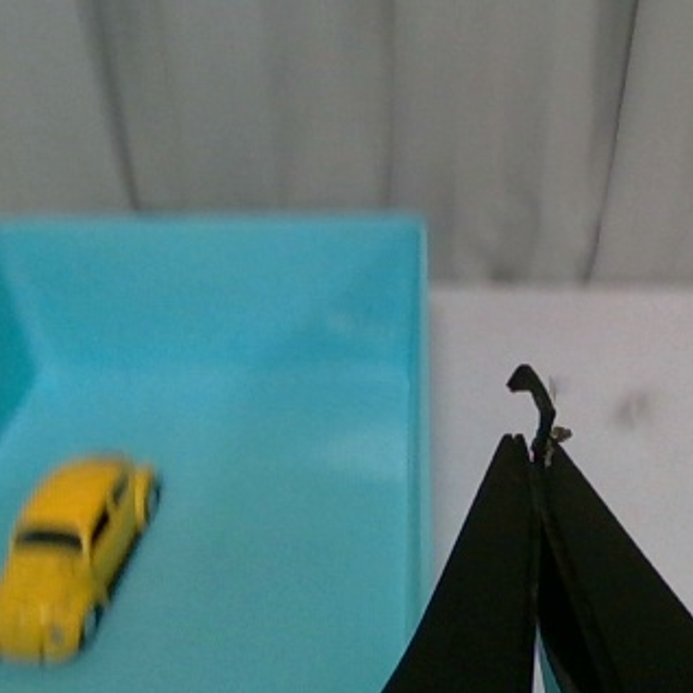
How long does the toy at (81, 521) measure from end to end?

About 0.10 metres

I need the width of the toy at (81, 521).

About 0.05 metres

How far are the turquoise box at (212, 648) and the toy at (81, 521) from each other?

About 0.08 metres

Depth reading at the turquoise box?

About 0.36 metres

